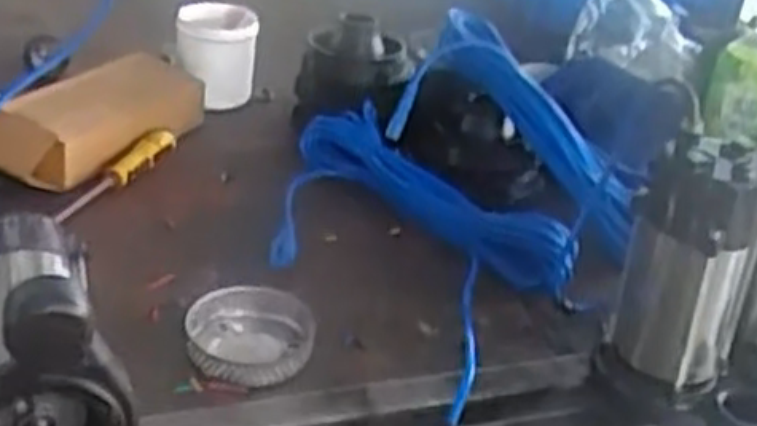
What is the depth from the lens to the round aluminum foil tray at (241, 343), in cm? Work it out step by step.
Opposite edges: (183, 331), (316, 331)
Physical size parallel to the image plane ≈ 11.3 cm
Apparent size = 316 - 183 = 133 px
Focal length ≈ 1090 px
Distance from the camera = focal length × physical size / apparent size = 1090 × 11.3 / 133 = 92.6 cm
